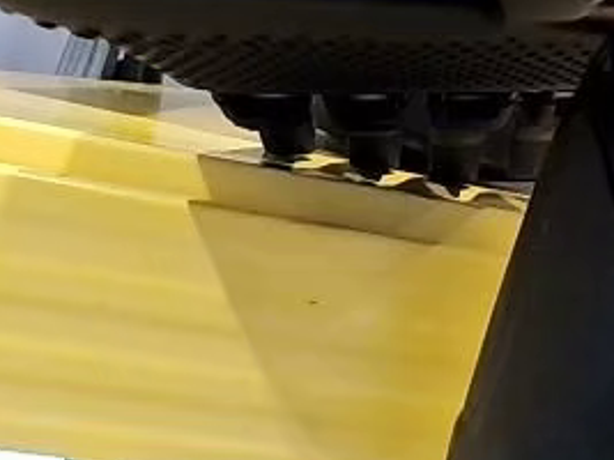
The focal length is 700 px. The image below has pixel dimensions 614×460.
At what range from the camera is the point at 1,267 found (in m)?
0.119

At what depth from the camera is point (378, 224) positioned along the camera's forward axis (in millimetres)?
109

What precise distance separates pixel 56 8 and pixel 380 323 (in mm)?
68

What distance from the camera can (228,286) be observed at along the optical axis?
0.115m

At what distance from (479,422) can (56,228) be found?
0.072 metres

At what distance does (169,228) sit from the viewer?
0.114 meters

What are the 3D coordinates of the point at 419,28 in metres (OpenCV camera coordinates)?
(0.011, -0.019, 0.065)

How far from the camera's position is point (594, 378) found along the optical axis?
6.2 cm

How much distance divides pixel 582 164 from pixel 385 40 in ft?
0.076

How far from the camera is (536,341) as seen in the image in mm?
73

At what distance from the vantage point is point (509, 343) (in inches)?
3.15

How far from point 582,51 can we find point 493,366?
4.0 centimetres

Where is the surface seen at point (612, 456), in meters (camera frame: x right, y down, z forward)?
(0.028, 0.021, 0.061)

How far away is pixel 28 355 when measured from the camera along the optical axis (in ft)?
0.402

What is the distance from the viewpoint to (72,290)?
0.389 ft

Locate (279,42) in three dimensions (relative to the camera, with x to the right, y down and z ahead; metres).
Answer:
(-0.003, -0.019, 0.072)
